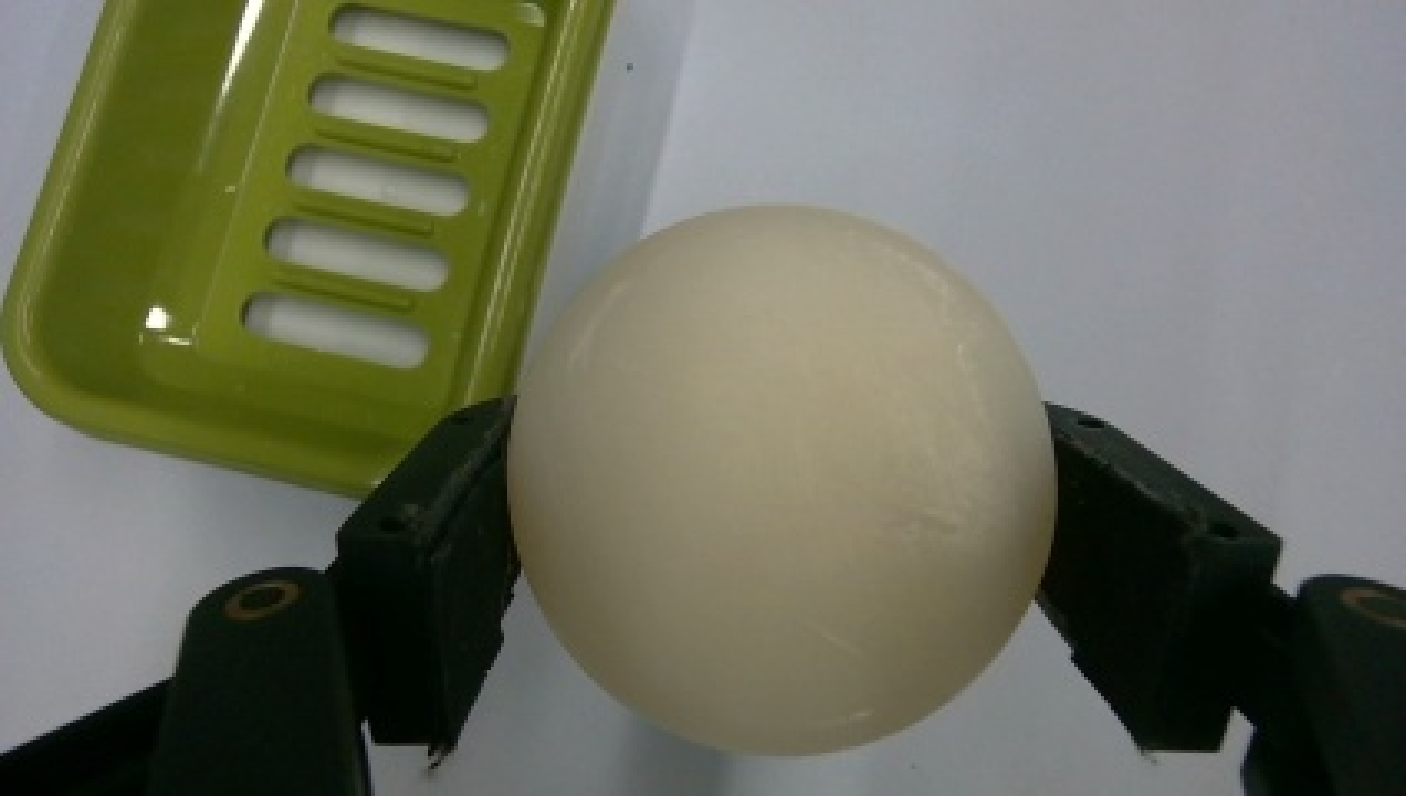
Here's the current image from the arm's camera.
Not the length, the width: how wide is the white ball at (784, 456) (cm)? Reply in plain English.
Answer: A grasp on the white ball at (784, 456) requires a jaw opening of about 6.1 cm.
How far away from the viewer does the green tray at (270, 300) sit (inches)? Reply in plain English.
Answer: The distance between the lens and the green tray at (270, 300) is 6.3 in.
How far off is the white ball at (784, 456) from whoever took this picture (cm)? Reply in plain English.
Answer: The distance between the lens and the white ball at (784, 456) is 7.5 cm.
